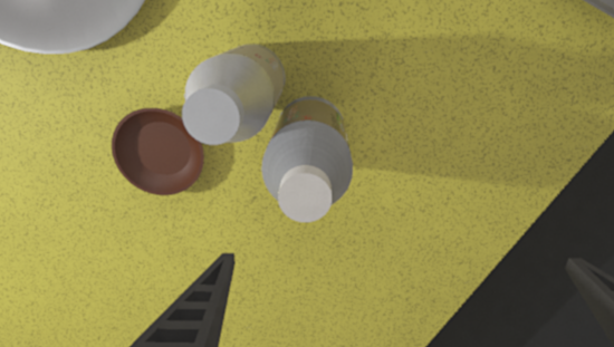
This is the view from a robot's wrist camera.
the bottle at pixel <308, 158> distance from lens	24 centimeters
depth to the spot at <499, 27>	33 centimeters
the spot at <213, 218> to the bottle at pixel <308, 158> straight line	19 centimeters
the spot at <526, 296> camera range	60 centimeters
depth reading for the bowl at pixel <156, 152>	37 centimeters
measured depth of the spot at <82, 200>	40 centimeters
camera range to the spot at <493, 150>	36 centimeters
